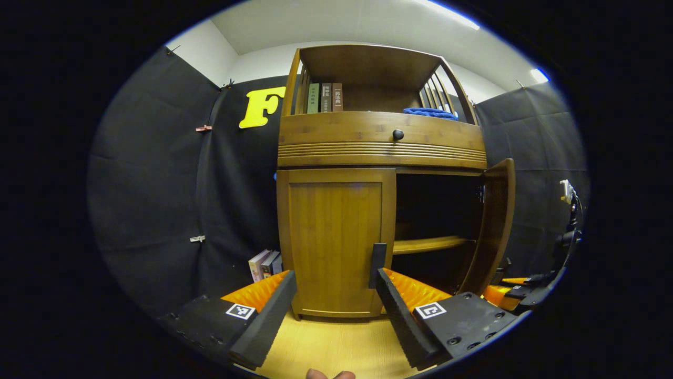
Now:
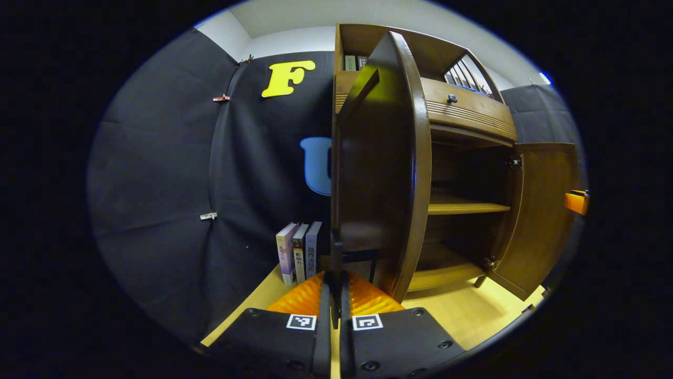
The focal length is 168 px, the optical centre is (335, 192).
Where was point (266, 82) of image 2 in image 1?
[243, 112]
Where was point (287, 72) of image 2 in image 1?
[262, 101]
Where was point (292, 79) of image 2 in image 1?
[267, 109]
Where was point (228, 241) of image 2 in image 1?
[216, 261]
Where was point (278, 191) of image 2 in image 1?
[256, 219]
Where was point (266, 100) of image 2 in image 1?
[243, 131]
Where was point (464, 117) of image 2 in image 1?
[413, 153]
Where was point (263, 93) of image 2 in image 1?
[240, 124]
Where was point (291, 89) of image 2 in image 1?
[265, 120]
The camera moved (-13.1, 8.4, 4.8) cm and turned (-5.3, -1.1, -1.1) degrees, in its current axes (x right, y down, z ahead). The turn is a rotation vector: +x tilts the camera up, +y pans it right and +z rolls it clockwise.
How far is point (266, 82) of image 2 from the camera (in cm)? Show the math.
Same point in image 1: (243, 112)
Lens distortion: too large to triangulate
Estimated depth ≈ 70.4 cm
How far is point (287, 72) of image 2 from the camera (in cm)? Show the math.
Same point in image 1: (262, 101)
Lens distortion: too large to triangulate
Estimated depth ≈ 70.5 cm
